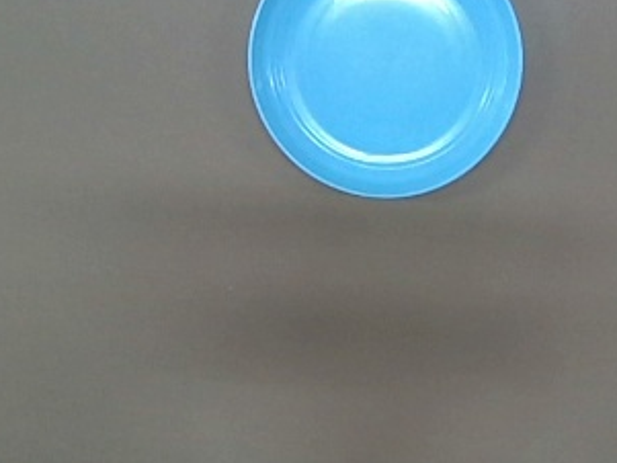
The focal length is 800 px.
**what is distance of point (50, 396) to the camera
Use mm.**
686 mm

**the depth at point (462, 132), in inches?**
22.9 in

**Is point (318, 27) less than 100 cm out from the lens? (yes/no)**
Yes

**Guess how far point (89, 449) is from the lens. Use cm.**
69.6 cm

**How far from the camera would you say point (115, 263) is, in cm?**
64.9 cm

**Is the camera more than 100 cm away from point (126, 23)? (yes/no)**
No

